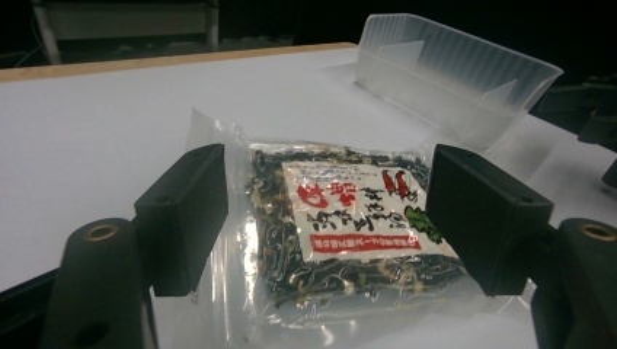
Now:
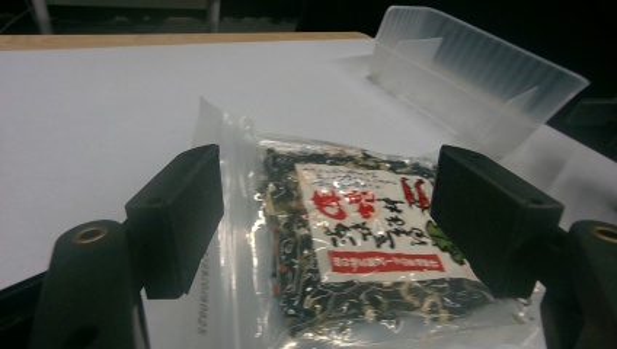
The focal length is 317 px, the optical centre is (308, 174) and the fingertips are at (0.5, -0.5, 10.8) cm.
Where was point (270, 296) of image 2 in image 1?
[256, 275]
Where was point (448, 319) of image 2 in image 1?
[423, 289]
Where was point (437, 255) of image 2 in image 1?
[414, 235]
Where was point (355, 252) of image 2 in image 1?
[336, 235]
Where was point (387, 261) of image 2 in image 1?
[366, 241]
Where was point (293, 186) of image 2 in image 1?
[279, 181]
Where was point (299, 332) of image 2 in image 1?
[283, 303]
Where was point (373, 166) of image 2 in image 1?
[356, 161]
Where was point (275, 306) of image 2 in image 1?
[262, 282]
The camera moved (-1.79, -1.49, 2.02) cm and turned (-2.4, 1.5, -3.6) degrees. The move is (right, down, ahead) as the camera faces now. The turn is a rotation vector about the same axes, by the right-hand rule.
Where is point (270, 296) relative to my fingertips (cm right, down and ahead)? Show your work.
Same point in image 1: (256, 275)
Lens distortion: small
Corrected for the turn = (256, 275) rotated by (2.4, -1.5, 3.6) degrees = (242, 257)
Shift in y = 257 - 296 = -39 px
Pixels from centre = 257 - 174 = 83 px
Depth = (focal length * move down - pixels from centre * move ahead) / shift = (317 * (-1.49) - 83 * 2.02) / (-39) = (-472.33 - 167.66) / (-39) = -639.99 / (-39) = 16.4 cm
Right of the camera = (x - centre x) * depth / focal length = (270 - 308) * 16.4 / 317 = -2.0 cm
Down from the camera = (y - centre y) * depth / focal length = (296 - 174) * 16.4 / 317 = 6.3 cm
From the fingertips = (right, down, depth) - fingertips = (-2.0, 6.3, 16.4) - (0.5, -0.5, 10.8) = (-2.5, 6.8, 5.6) cm
Between the fingers? no
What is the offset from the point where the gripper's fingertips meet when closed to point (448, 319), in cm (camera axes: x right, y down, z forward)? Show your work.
Same point in image 1: (423, 289)
Lens distortion: small
Corrected for the turn = (423, 289) rotated by (2.4, -1.5, 3.6) degrees = (405, 280)
Shift in x = 405 - 448 = -43 px
Pixels from centre = 405 - 308 = 97 px
Depth = (focal length * move right - pixels from centre * move ahead) / shift = (317 * (-1.79) - 97 * 2.02) / (-43) = (-567.43 - 195.94) / (-43) = -763.37 / (-43) = 17.8 cm
Right of the camera = (x - centre x) * depth / focal length = (448 - 308) * 17.8 / 317 = 7.9 cm
Down from the camera = (y - centre y) * depth / focal length = (319 - 174) * 17.8 / 317 = 8.1 cm
From the fingertips = (right, down, depth) - fingertips = (7.9, 8.1, 17.8) - (0.5, -0.5, 10.8) = (7.4, 8.6, 7.0) cm
Between the fingers? no
